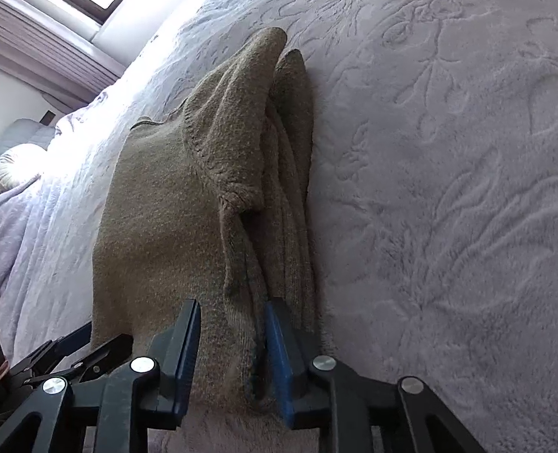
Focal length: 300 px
Depth-wise, which is further back, the spot at [254, 363] or the spot at [314, 111]? Reply in plain English.
Probably the spot at [314, 111].
Distance from camera to the spot at [376, 262]: does it exceed 30 centimeters? Reply YES or NO.
NO.
From the spot at [288, 362], how far is the spot at [376, 262]? Reply in plain English.
I get 7.3 centimeters.
Which of the spot at [112, 11] or the spot at [395, 394] is the shorter distance from the camera? Reply in plain English.
It's the spot at [395, 394].
how about the spot at [288, 362], is it farther than 10 centimeters from the camera
Reply YES or NO.
NO.
